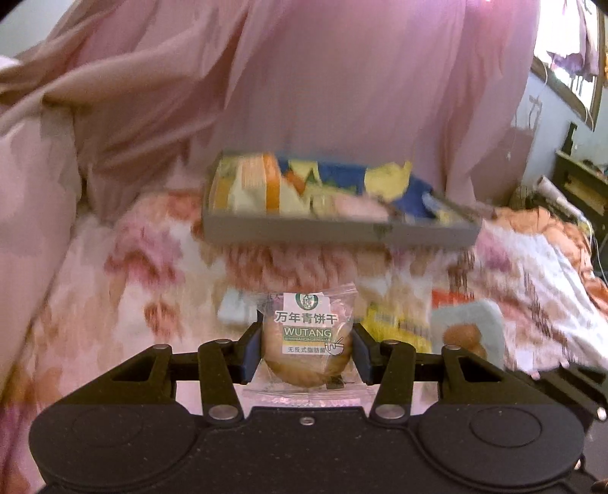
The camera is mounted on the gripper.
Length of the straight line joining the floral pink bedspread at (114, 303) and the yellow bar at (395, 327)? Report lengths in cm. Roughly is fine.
31 cm
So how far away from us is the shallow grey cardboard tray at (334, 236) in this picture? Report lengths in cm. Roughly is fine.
29 cm
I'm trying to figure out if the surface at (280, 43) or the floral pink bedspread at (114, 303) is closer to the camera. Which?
the floral pink bedspread at (114, 303)
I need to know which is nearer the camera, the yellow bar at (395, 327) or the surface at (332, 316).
the surface at (332, 316)
